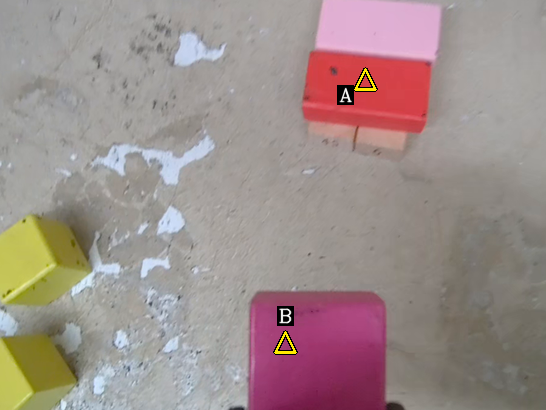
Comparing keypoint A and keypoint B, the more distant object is keypoint A.
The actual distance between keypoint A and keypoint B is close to 14.3 cm.
